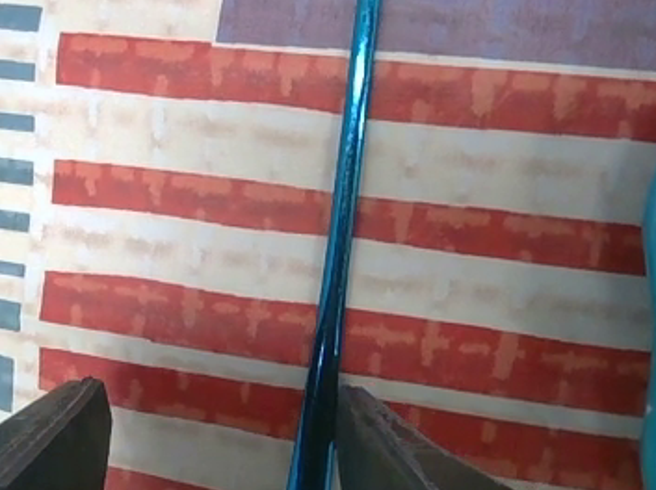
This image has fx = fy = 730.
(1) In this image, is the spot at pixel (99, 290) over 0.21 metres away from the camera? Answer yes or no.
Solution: No.
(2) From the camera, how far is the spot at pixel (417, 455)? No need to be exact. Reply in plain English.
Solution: The z-distance from the camera to the spot at pixel (417, 455) is 0.10 metres.
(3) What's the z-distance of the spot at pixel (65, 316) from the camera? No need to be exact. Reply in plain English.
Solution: Relative to the camera, the spot at pixel (65, 316) sits at a depth of 0.15 metres.
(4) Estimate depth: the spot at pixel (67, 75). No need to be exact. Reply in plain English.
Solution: From the viewpoint of this photo, the spot at pixel (67, 75) is 0.15 metres away.
